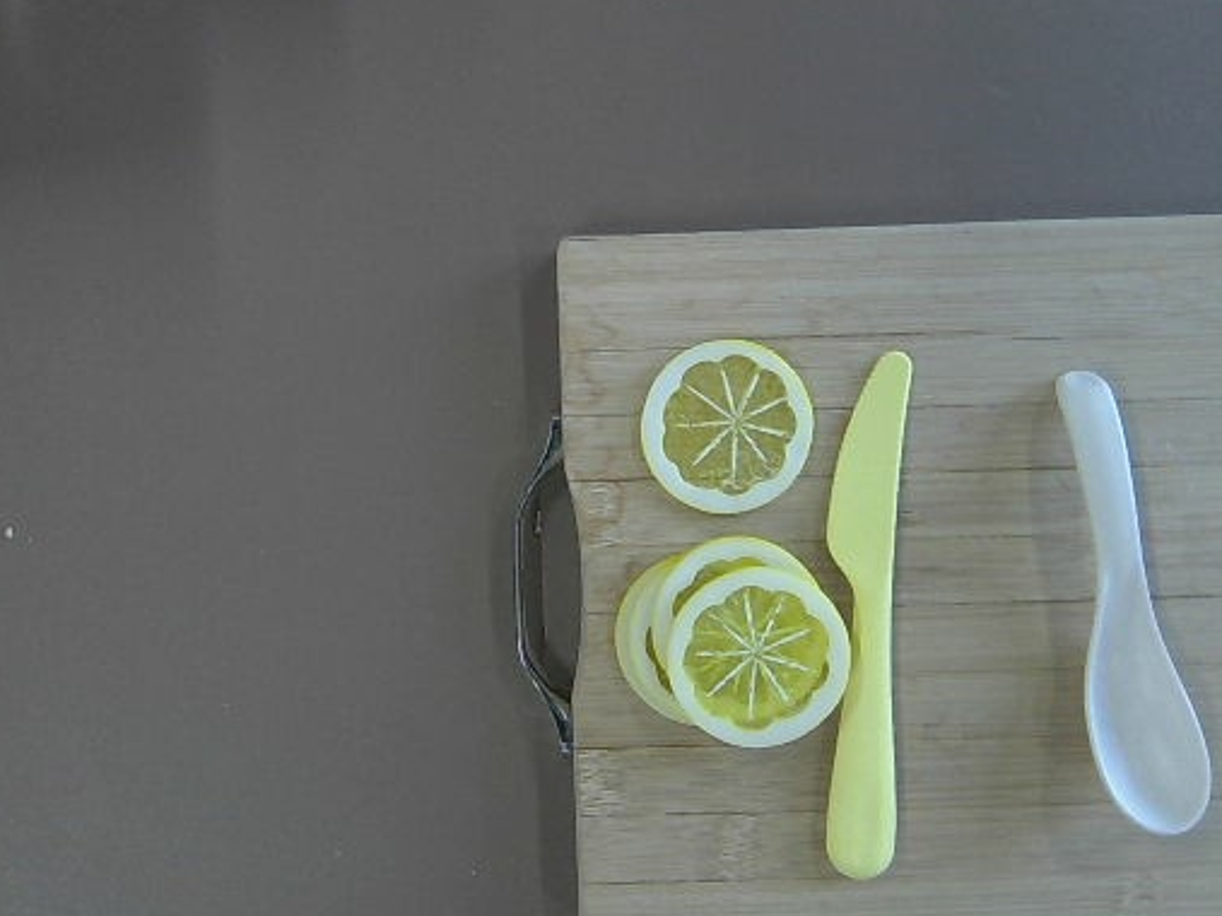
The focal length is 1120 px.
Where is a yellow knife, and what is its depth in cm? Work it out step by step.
Pixel: (868, 625)
Opposite edges: (853, 878), (871, 370)
Span in the image = √((871 - 853)² + (878 - 370)²) = 508 px
Physical span ≈ 16.7 cm
Distance from the camera = focal length × physical span / span in the image = 1120 × 16.7 / 508 = 36.8 cm
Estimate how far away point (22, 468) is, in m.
0.40
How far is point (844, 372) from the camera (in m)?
0.38
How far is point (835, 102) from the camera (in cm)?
40.5
